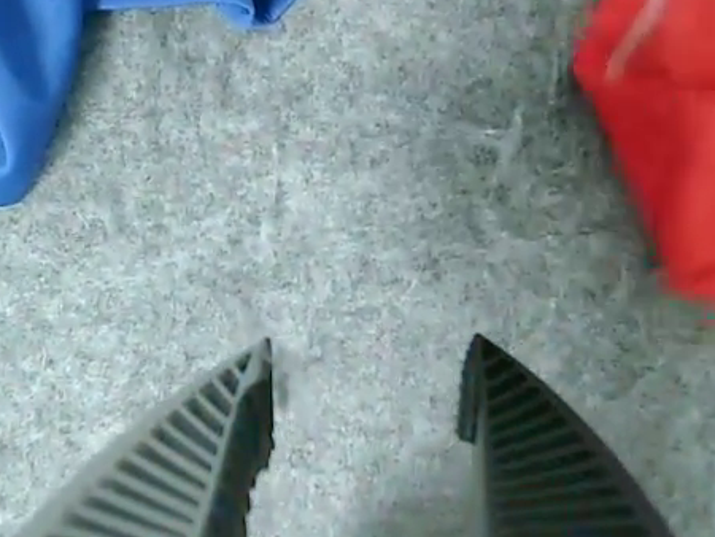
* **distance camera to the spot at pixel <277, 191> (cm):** 22.1
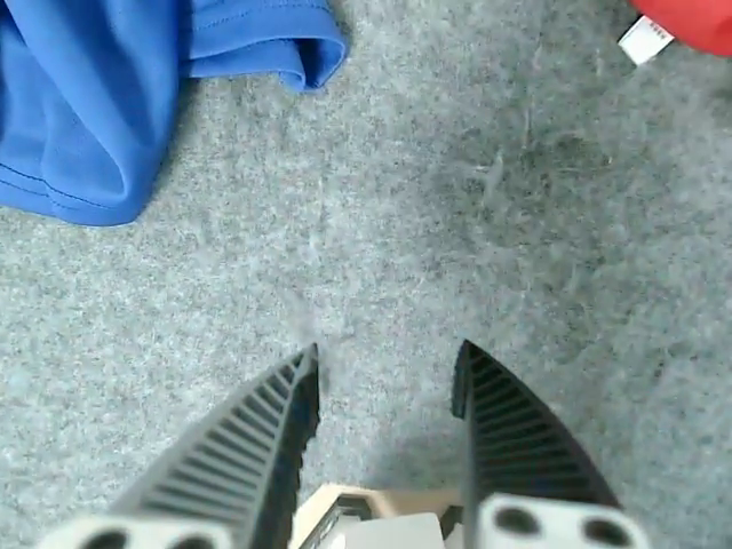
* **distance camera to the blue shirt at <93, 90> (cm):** 17.4
